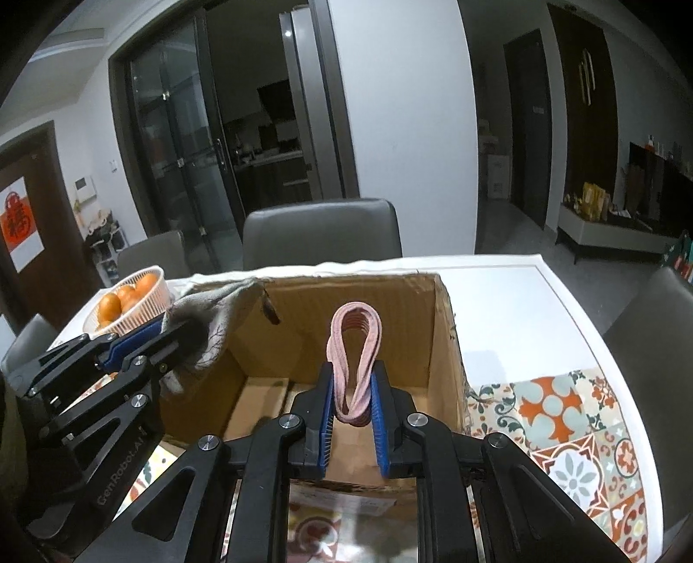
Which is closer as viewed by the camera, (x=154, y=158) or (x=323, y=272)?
(x=323, y=272)

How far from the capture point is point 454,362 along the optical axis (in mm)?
125

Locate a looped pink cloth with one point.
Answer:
[356, 347]

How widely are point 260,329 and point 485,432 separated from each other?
24.9 cm

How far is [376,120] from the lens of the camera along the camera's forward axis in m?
1.045

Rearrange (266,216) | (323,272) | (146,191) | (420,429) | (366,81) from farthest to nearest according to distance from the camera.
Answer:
1. (146,191)
2. (366,81)
3. (266,216)
4. (323,272)
5. (420,429)

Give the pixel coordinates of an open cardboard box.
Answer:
(438, 329)

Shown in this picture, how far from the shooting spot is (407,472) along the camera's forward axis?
5.9 cm

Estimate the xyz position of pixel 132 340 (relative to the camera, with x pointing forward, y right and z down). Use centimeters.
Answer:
(10.8, -11.6, 2.9)

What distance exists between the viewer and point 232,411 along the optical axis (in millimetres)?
267

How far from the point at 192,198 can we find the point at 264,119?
2.211 meters

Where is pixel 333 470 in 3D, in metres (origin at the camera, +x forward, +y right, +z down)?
(0.204, -0.012, 0.175)

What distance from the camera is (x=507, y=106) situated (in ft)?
7.394

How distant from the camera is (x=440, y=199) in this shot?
1.202m

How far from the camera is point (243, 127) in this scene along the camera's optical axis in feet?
10.081

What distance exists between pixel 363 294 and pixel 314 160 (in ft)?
4.561

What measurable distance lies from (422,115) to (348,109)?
0.330 m

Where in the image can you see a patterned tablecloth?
[573,416]

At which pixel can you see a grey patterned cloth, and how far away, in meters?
(208, 321), 0.134 meters

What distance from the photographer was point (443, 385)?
0.155 meters

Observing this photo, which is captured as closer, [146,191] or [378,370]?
[378,370]
